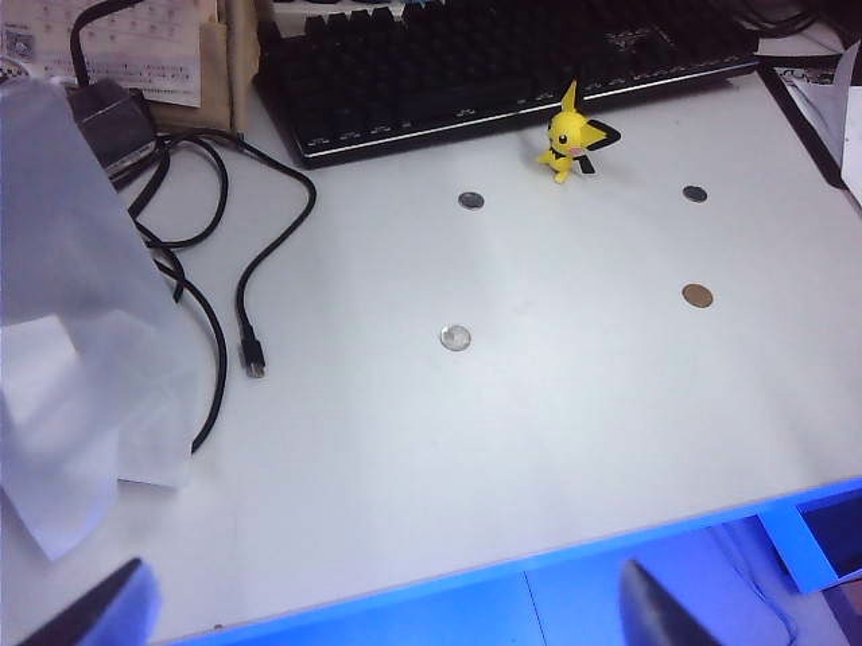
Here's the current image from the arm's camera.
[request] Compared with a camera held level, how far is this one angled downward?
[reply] 53 deg
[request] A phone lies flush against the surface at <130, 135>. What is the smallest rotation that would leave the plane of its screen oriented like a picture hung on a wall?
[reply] 4 deg
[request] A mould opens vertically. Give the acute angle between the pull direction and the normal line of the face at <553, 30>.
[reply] 6 deg
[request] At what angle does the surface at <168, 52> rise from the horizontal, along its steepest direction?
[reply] 63 deg
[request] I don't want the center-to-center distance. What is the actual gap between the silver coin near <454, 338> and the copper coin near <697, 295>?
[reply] 154 mm
